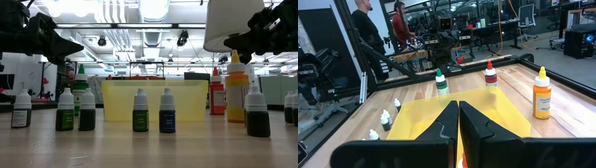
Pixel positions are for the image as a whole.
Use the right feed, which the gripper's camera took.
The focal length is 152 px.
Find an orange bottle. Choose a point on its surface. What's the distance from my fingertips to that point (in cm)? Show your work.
Where the fingertips would meet: pixel (460, 109), depth ~ 10.9 cm
Orange bottle: pixel (541, 98), depth ~ 32.8 cm
Ahead = object depth - fingertip depth = 32.8 - 10.9 = 21.9 cm
Right of the fingertips ~ 19.9 cm
Down from the fingertips ~ 1.5 cm
Straight-line distance = sqrt(ahead**2 + right**2 + down**2) = sqrt(21.9**2 + 19.9**2 + 1.5**2) = 29.6 cm
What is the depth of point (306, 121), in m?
2.214
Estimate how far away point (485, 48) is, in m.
5.283
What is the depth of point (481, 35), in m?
4.742
